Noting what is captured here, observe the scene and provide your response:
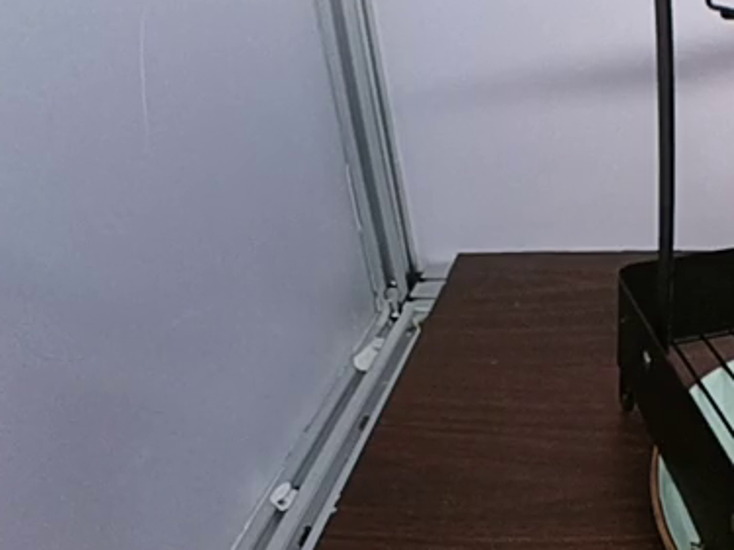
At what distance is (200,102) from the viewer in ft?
1.055

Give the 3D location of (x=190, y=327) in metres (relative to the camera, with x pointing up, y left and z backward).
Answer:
(-0.025, 0.084, -0.307)

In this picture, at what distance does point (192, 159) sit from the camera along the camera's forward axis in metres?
0.315

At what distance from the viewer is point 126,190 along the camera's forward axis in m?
0.270

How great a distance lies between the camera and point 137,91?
27.8cm

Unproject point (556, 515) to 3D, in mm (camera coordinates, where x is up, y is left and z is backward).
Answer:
(-104, -79, -260)

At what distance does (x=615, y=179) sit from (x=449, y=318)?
162 millimetres

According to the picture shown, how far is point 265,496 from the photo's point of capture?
1.103ft

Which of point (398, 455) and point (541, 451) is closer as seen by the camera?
point (541, 451)

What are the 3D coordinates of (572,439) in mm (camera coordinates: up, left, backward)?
(-80, -98, -301)

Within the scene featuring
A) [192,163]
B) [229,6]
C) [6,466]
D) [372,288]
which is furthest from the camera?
[372,288]

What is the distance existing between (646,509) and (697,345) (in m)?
0.103

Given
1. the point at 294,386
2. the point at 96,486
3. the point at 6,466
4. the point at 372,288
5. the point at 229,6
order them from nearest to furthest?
1. the point at 6,466
2. the point at 96,486
3. the point at 229,6
4. the point at 294,386
5. the point at 372,288

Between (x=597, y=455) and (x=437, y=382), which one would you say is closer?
(x=597, y=455)

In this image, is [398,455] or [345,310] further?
[345,310]

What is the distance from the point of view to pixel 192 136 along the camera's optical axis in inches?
12.39

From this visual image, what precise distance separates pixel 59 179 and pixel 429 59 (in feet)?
1.004

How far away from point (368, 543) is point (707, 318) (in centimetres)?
20.4

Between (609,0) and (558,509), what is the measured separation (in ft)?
1.073

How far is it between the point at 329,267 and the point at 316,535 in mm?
204

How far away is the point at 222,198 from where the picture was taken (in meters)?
0.338

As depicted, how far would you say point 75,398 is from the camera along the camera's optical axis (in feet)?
0.771

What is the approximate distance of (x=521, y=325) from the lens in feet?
1.319
